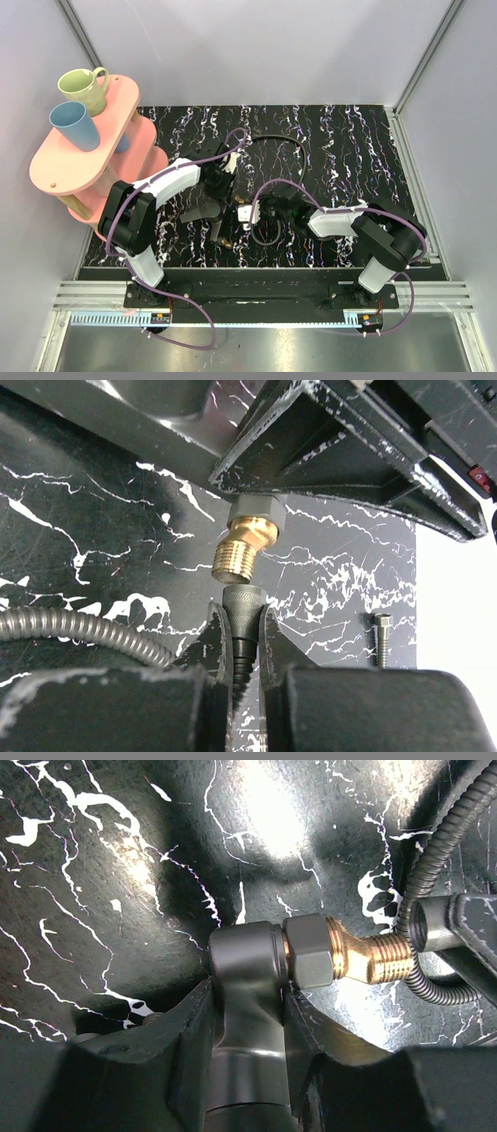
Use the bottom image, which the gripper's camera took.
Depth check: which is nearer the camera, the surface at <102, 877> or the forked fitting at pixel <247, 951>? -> The forked fitting at pixel <247, 951>.
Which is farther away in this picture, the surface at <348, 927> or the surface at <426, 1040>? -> The surface at <426, 1040>.
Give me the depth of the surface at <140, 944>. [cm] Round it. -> 18 centimeters.
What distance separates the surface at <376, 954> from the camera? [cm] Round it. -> 12 centimeters.
